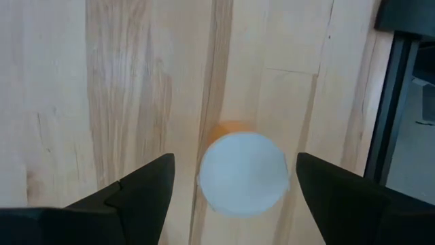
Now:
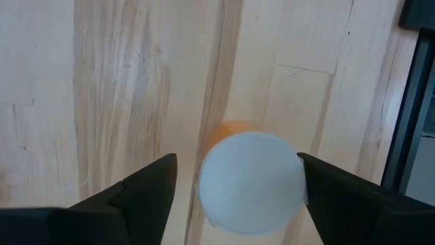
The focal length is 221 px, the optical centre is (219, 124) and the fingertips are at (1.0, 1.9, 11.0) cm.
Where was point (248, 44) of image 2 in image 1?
[239, 52]
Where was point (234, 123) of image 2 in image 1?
[229, 123]
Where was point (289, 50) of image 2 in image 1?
[276, 55]
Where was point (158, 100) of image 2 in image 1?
[161, 105]
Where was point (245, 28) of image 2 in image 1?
[236, 37]
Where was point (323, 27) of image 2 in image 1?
[306, 33]
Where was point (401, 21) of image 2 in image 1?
[376, 24]
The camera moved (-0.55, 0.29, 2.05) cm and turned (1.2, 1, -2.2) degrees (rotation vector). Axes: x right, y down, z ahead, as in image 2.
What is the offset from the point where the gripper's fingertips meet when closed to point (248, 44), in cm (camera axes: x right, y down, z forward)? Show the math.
In image 1: (239, 52)
Lens distortion: small
Corrected for the turn = (239, 52) rotated by (-1.2, -1, 2.2) degrees = (238, 58)
Parallax in y = 58 - 44 = 14 px
Pixels from centre = 58 - 124 = -66 px
Depth = (focal length × move down - pixels from centre × move ahead) / parallax = (221 × 0.29 - (-66) × 2.05) / 14 = (64.09 - (-135.3)) / 14 = 199.39 / 14 = 14.2 cm
Right of the camera = (x - centre x) × depth / focal length = (248 - 219) × 14.2 / 221 = 1.9 cm
Down from the camera = (y - centre y) × depth / focal length = (44 - 124) × 14.2 / 221 = -5.1 cm
From the fingertips = (right, down, depth) - fingertips = (1.9, -5.1, 14.2) - (1.0, 1.9, 11.0) = (0.9, -7.0, 3.2) cm
Would the fingertips close on that exact spot? no
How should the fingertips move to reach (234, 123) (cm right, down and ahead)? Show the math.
In image 1: (229, 123)
Lens distortion: small
Corrected for the turn = (229, 123) rotated by (-1.2, -1, 2.2) degrees = (225, 128)
Parallax in x = 225 - 234 = -9 px, too small to triangulate
Depth by eye ≈ 15.6 cm
Right of the camera = (x - centre x) × depth / focal length = (234 - 219) × 15.6 / 221 = 1.1 cm
Down from the camera = (y - centre y) × depth / focal length = (123 - 124) × 15.6 / 221 = -0.1 cm
From the fingertips = (right, down, depth) - fingertips = (1.1, -0.1, 15.6) - (1.0, 1.9, 11.0) = (0.1, -2.0, 4.6) cm
Would the fingertips close on that exact spot? no
